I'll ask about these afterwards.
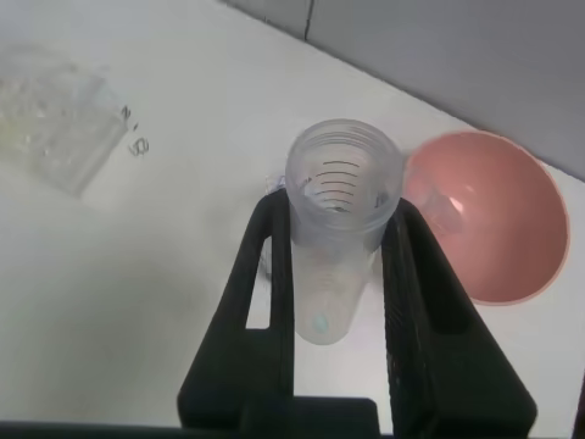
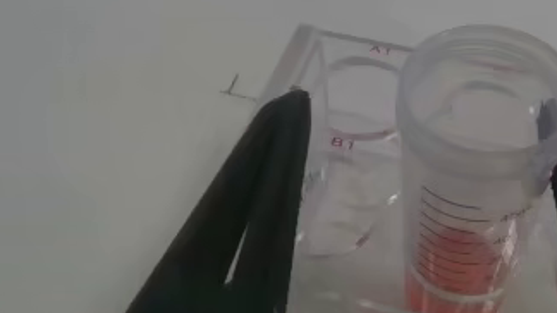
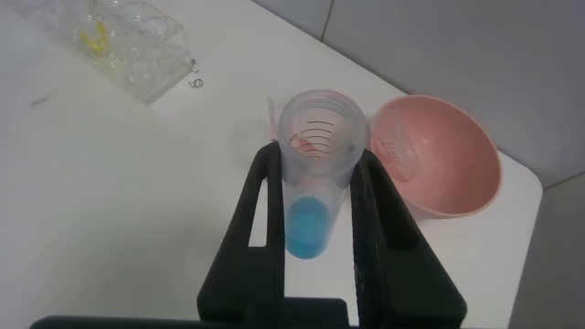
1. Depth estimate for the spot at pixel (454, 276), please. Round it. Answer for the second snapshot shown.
~14 cm.
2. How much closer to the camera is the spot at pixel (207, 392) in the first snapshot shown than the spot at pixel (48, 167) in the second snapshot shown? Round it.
19 cm.
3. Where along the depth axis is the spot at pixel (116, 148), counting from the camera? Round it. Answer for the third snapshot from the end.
~37 cm.
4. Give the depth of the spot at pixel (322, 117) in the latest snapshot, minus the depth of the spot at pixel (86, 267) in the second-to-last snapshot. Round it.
-10 cm.
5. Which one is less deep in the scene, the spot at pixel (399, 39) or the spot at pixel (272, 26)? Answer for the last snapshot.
The spot at pixel (399, 39).
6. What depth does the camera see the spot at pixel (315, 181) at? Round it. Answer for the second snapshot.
~23 cm.
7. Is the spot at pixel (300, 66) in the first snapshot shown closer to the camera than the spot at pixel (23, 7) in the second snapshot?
No.
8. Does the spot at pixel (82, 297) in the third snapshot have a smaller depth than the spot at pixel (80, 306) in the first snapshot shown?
Yes.
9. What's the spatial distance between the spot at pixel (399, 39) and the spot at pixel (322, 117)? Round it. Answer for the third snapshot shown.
~34 cm.
